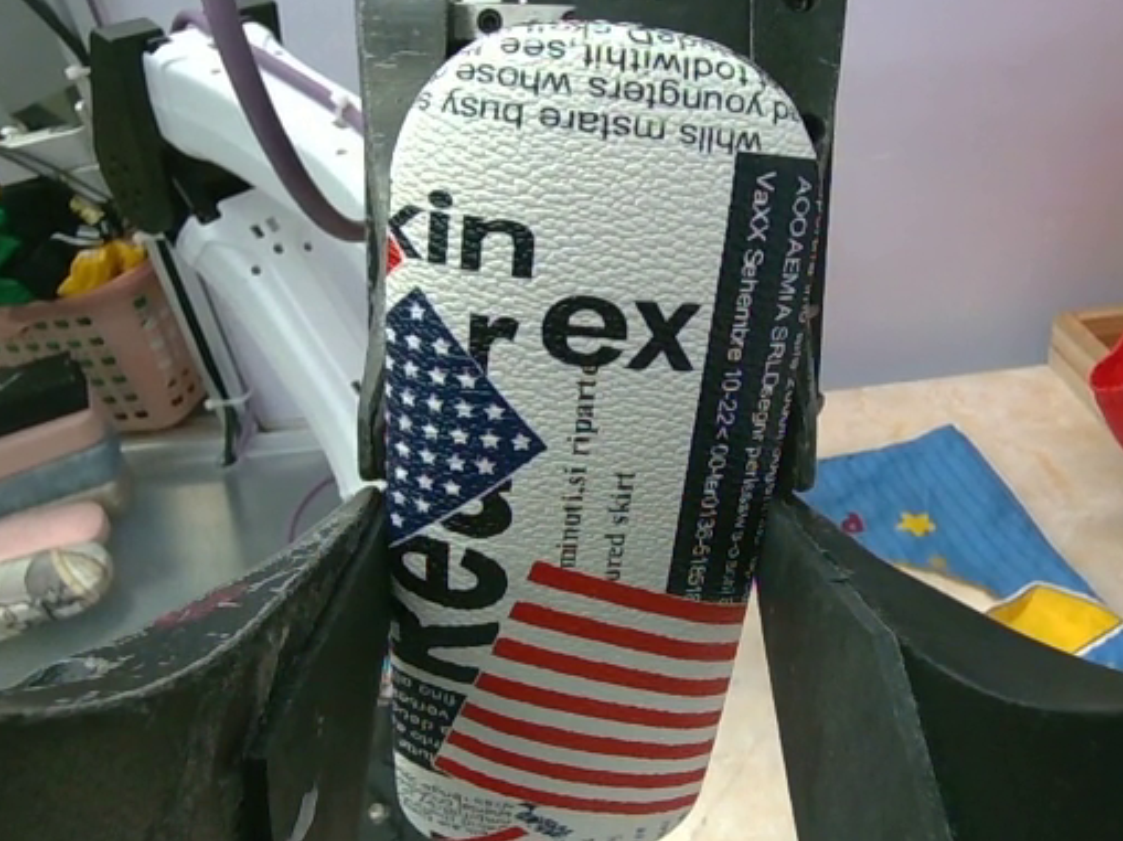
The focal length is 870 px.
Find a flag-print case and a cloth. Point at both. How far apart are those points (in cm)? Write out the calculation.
Flag-print case: at (603, 226), depth ≈ 11.5 cm
Cloth: at (927, 504), depth ≈ 64.4 cm
Offset across the image ≈ 26.1 cm
Depth offset = 64.4 - 11.5 = 52.9 cm
Distance = sqrt(offset across the image^2 + depth offset^2) = sqrt(26.1^2 + 52.9^2) = 59.0 cm
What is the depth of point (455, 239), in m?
0.12
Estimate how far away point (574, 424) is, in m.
0.12
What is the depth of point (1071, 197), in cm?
76.4
